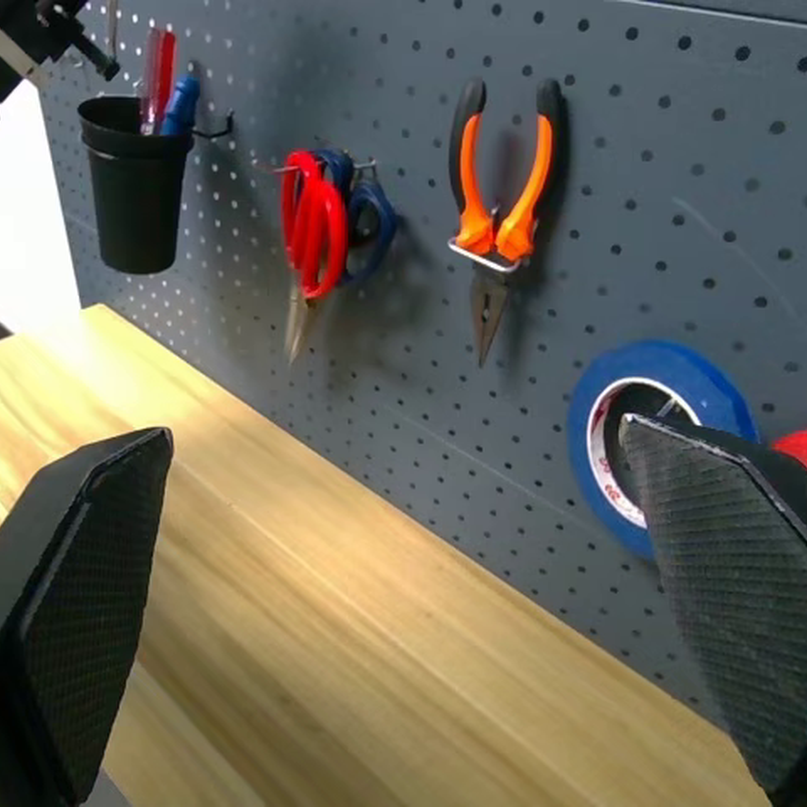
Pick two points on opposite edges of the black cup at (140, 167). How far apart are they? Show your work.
Real size: about 13.5 cm
Edge pixels: (131, 97), (155, 273)
Apparent size = sqrt((155 - 131)^2 + (273 - 97)^2) = 178 px
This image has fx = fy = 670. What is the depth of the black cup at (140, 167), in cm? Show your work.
Distance from the camera = focal length * real size / apparent size = 670 * 13.5 / 178 = 50.8 cm
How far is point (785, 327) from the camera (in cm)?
31.0
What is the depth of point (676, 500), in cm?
8.9
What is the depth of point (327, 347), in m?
0.55
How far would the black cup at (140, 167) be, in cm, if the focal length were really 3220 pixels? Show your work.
Distance from the camera = focal length * real size / apparent size = 3220 * 13.5 / 178 = 244.2 cm
